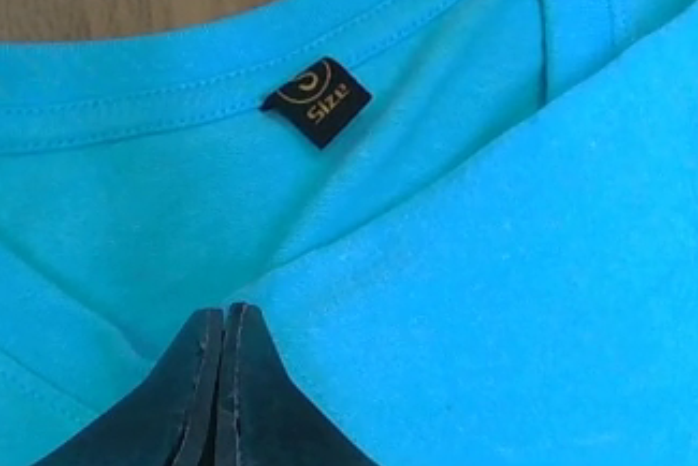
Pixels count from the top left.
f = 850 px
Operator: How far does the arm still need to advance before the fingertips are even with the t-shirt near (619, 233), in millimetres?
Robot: 32 mm
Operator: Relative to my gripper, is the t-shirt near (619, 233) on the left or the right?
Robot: right
